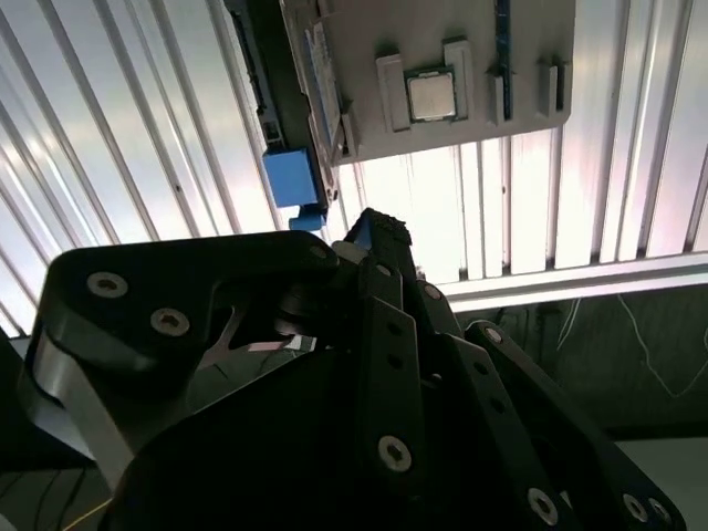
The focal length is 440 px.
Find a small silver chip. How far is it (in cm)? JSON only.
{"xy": [431, 91], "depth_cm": 31.5}
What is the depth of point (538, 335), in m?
1.476
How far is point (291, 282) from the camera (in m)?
0.105
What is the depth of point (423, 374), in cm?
10.4
